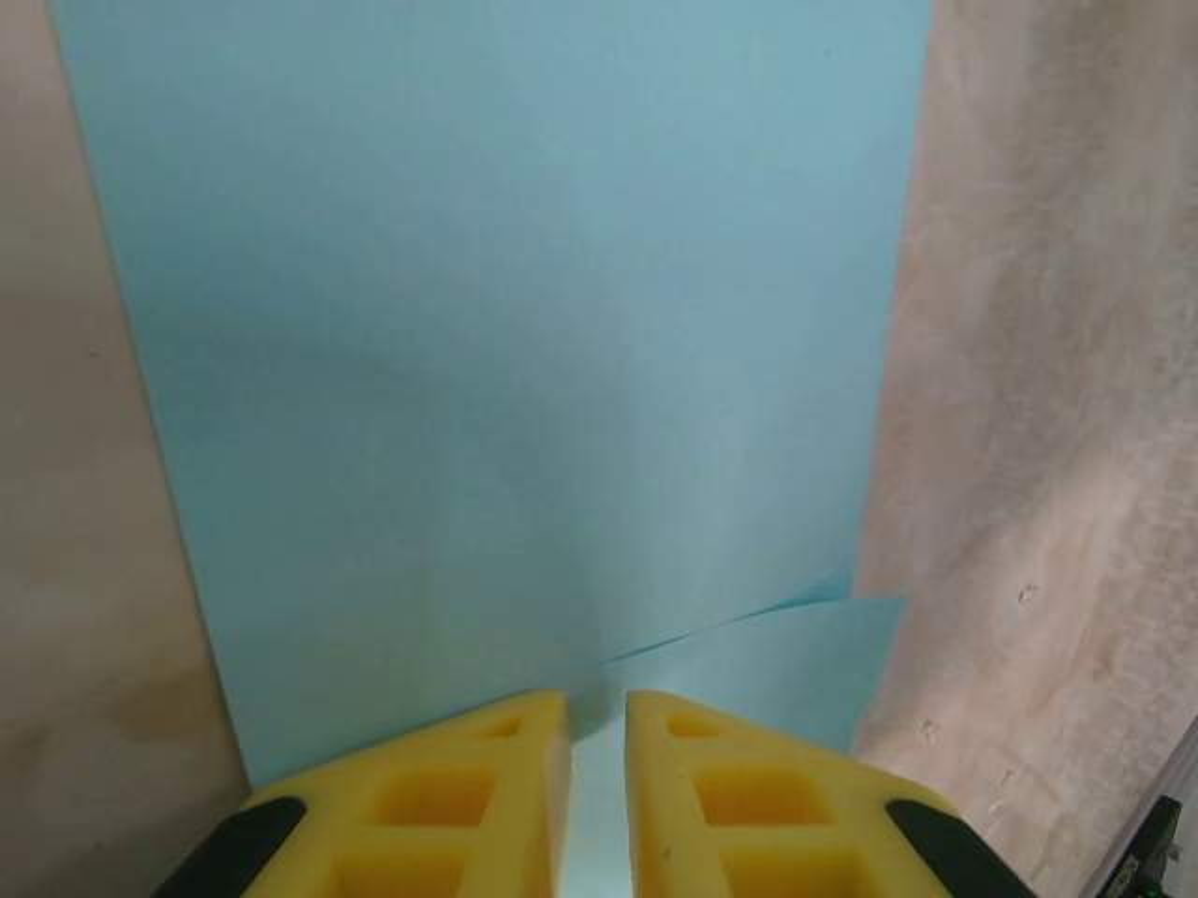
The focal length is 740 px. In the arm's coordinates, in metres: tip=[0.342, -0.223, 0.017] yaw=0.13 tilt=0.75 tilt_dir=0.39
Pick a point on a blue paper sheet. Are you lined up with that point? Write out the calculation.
Blue paper sheet: at (506, 289)
Where the gripper would land if lowered straight down: (578, 713)
Offset right in the image ≈ -0.010 m
Offset up in the image ≈ 0.055 m
Image right, in the arm's axes = (cos(yaw), sin(yaw)) = (cos(0.13), sin(0.13)) = (0.992, 0.130)
Image up, in the arm's axes = (-sin(yaw), cos(yaw)) = (-0.130, 0.992)
Move = offset right · image right + offset up · image up = -0.010 · (0.992, 0.130) + 0.055 · (-0.130, 0.992) = (-0.017, 0.053) m
Target = tip + move = (0.342, -0.223) + (-0.017, 0.053) = (0.325, -0.170) m
Length of the move = √((-0.017)² + 0.053²) = 0.056 m
Lined up (within 0.02 m)? 0.056 ≥ 0.02, so no
